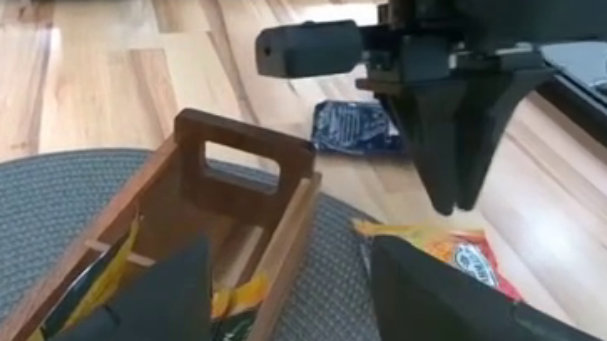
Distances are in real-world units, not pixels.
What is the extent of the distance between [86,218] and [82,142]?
74mm

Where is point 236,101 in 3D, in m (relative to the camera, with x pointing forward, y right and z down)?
(0.397, -0.050, -0.051)

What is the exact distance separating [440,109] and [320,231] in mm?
91

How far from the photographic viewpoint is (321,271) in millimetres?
274

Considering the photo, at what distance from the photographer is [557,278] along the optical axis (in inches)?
11.74

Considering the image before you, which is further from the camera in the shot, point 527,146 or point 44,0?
point 44,0

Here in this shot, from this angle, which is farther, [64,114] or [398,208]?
[64,114]

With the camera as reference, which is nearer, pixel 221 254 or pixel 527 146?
pixel 221 254

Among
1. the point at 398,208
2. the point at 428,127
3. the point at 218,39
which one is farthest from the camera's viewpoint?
the point at 218,39

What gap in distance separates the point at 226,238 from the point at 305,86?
190 millimetres

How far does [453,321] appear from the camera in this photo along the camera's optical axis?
7.8cm

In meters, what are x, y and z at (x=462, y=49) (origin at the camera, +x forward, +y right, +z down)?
(0.246, 0.069, -0.053)

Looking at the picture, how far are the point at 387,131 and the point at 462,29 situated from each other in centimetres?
13.8

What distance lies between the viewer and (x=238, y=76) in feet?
1.402

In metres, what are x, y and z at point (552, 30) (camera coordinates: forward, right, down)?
(0.196, 0.086, -0.048)

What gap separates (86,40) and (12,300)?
27.4 cm

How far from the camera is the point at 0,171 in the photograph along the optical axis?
29.8 centimetres

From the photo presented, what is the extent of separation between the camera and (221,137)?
254mm

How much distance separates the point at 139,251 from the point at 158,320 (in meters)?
0.191

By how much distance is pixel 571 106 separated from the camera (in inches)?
17.15

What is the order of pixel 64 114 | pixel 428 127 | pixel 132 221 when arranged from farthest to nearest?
pixel 64 114 → pixel 428 127 → pixel 132 221

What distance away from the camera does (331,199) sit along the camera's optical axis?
12.58 inches

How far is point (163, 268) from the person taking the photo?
8.4 cm
